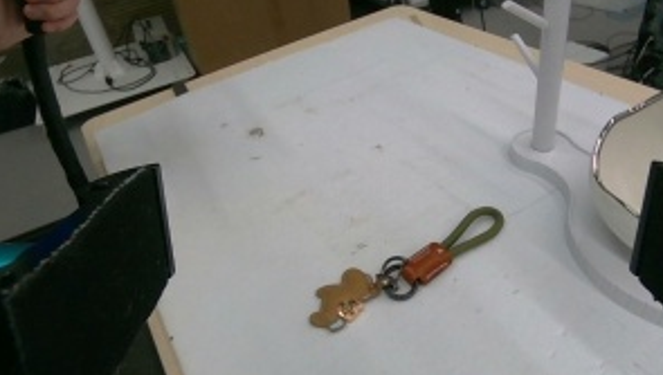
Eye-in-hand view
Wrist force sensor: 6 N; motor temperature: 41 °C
> Please compare the surface at [495, 115] and the surface at [387, 68] and say which is nearer to the camera. Answer in JSON.
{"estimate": "surface at [495, 115]"}
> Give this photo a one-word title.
Keychain
> What is the Euclidean distance between the surface at [455, 279] and the surface at [522, 272]? Use cm. Answer in JSON.
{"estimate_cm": 5.0}
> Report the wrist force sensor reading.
The wrist force sensor reads 6 N.
> How far away does the keychain at [407, 268] sit from the point where this was shot? Use cm. Answer in JSON.
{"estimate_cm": 37.0}
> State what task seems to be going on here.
The gripper seems to be getting ready to pick something up from the table, possibly to hang it on the white stand.
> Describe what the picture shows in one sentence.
A keychain with a brown animal-shaped charm and a green cord loop lies on a white tabletop near a white stand and a pale dish with a dark rim, with dark gripper jaws at the edges.
